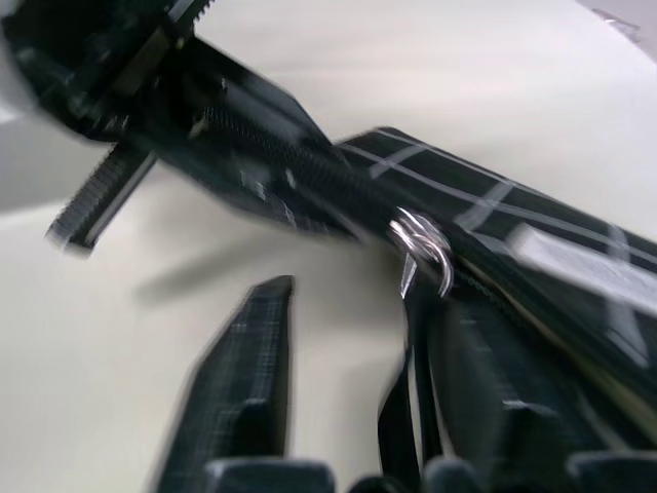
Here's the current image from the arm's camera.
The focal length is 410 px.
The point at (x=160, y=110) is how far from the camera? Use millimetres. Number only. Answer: 112
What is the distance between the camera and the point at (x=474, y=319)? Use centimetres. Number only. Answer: 7.6
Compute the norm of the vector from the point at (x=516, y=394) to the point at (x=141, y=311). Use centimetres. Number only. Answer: 12.4
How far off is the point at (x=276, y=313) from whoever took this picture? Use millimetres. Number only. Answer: 75
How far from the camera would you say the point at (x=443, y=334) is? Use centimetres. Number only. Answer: 8.1
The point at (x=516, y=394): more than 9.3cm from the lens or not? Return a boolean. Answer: false
